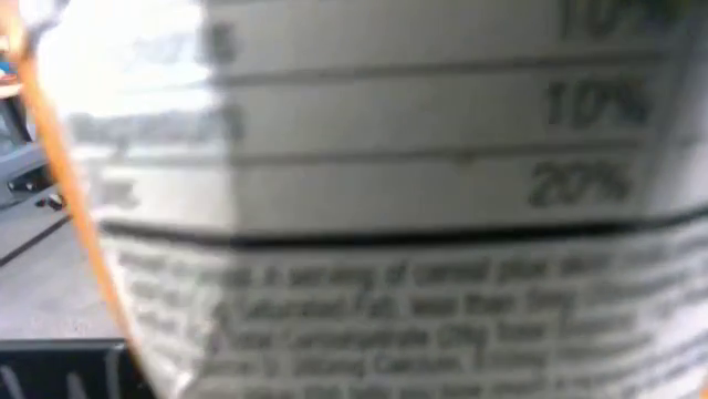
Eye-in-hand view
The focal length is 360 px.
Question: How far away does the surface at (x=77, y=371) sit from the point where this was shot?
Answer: About 3.5 cm

